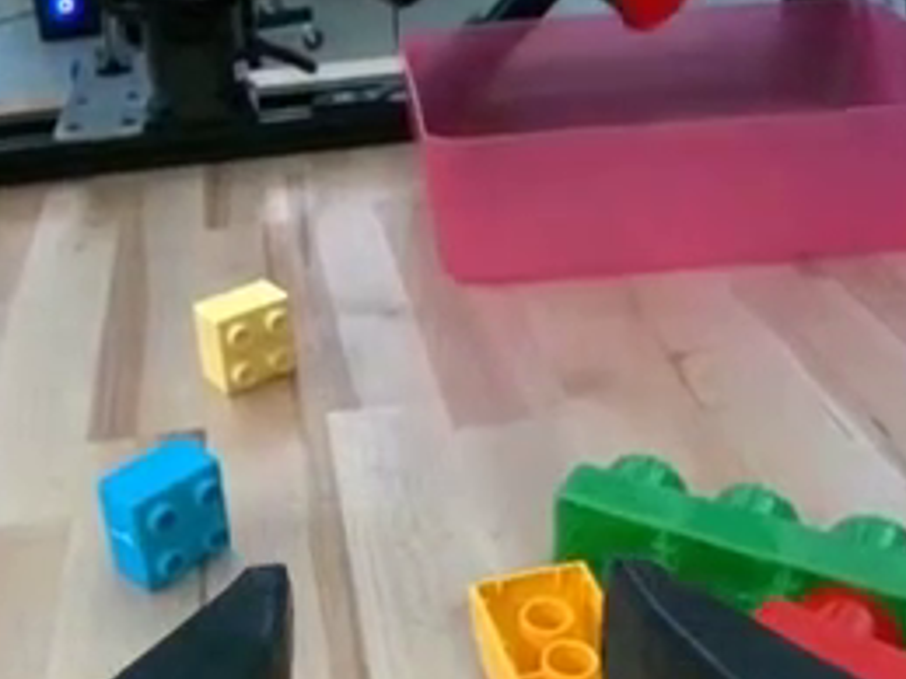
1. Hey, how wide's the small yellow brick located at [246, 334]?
35 millimetres
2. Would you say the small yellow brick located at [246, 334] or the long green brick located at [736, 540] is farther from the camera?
the small yellow brick
